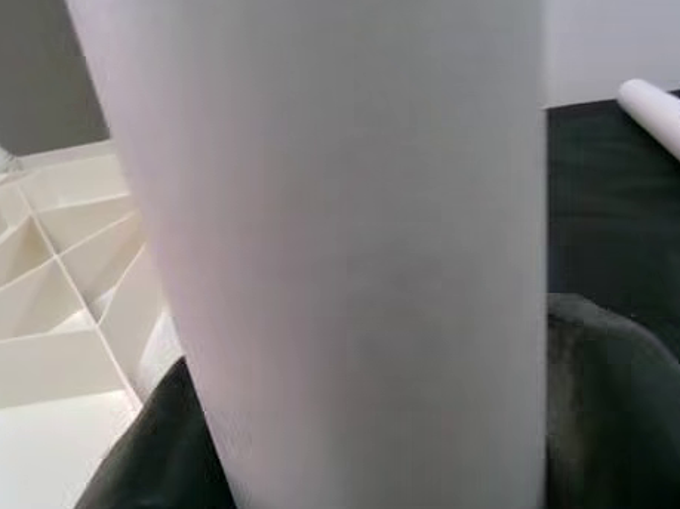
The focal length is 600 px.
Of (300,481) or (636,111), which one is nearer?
(300,481)

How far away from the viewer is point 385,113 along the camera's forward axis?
55 mm

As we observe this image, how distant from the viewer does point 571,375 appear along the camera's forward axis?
0.211 feet

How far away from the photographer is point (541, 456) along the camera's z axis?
0.062m

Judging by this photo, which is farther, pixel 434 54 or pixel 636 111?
pixel 636 111

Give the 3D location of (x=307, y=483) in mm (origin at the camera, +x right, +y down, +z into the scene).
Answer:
(-3, 22, 56)

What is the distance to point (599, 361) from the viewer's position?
0.062m

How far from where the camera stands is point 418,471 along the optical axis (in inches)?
2.15

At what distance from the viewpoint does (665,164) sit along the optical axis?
1.366 feet

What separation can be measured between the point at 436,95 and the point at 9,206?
45.6cm

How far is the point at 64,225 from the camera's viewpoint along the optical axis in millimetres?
414

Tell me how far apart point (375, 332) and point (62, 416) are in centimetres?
23.7

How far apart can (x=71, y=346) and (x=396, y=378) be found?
23.8 centimetres

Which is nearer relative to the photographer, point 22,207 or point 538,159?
point 538,159

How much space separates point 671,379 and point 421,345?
2.7 centimetres

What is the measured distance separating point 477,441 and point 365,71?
0.036 metres

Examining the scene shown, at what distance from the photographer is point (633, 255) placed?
318 mm

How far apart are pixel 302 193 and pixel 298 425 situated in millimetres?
21

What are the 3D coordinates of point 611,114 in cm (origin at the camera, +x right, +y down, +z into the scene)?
(23.1, -11.9, 50.8)

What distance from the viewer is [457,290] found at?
0.053 meters

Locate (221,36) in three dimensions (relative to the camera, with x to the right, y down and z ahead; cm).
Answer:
(-1.0, -1.9, 5.3)
